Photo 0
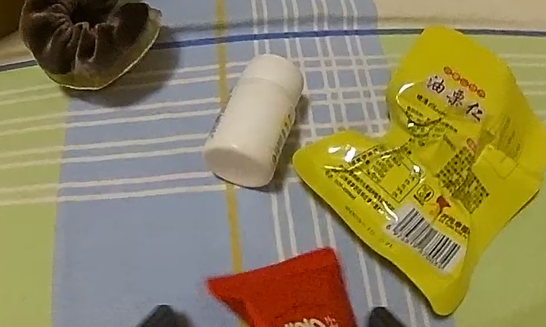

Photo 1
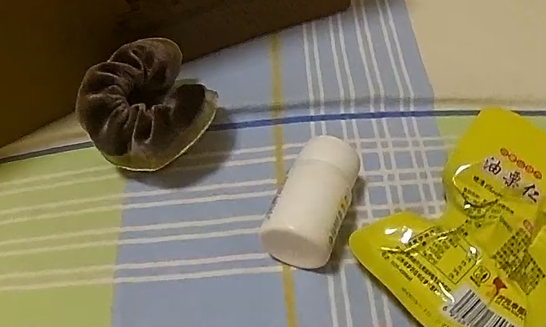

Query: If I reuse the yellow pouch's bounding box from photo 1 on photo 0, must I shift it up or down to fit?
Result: up
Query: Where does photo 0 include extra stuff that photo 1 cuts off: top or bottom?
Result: bottom
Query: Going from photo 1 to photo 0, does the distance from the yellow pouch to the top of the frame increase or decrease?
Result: decrease
